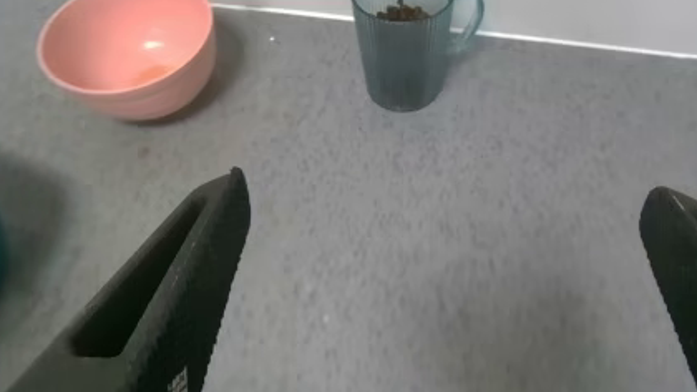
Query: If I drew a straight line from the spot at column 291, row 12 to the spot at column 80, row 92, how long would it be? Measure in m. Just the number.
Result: 0.241
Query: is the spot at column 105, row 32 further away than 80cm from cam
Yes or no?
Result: no
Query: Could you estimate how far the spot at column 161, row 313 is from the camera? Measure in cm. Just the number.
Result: 8.5
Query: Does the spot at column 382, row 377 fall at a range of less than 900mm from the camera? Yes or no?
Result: yes
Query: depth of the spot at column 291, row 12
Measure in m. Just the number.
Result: 0.598
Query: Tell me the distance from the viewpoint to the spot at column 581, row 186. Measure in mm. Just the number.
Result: 445
